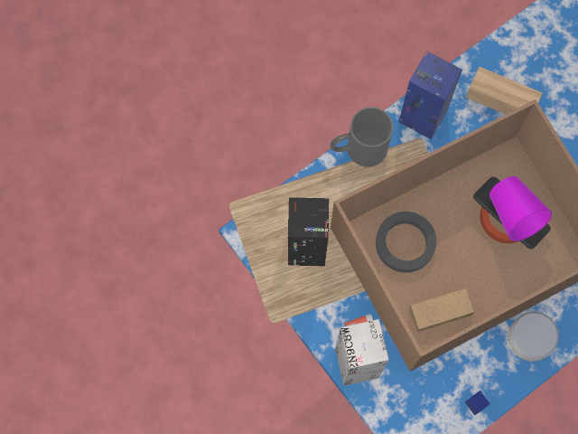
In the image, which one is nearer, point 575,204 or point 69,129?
point 575,204

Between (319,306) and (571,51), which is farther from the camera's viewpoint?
(571,51)

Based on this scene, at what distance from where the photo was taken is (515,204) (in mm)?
1957

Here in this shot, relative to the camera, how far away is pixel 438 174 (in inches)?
82.40

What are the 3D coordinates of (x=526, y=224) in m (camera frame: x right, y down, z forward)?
(0.425, 0.014, 2.017)

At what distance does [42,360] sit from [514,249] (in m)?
1.324

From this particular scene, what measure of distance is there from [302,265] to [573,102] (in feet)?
2.001

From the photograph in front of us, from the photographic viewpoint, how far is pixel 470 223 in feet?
6.809

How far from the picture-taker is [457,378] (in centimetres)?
200.2

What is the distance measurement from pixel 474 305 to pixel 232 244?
0.454 metres

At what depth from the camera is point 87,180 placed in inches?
116.66

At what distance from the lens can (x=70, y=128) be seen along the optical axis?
3003 millimetres

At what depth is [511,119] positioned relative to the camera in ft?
6.514

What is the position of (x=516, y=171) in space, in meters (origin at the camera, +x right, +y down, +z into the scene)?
(0.425, -0.085, 2.103)

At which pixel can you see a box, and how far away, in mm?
[441,310], 2000 mm

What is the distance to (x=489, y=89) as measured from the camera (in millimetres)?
2098

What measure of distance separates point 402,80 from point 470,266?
1089 millimetres

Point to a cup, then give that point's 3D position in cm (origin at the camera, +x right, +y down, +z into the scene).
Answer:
[518,209], at (39.9, -1.3, 195.0)

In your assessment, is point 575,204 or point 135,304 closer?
point 575,204
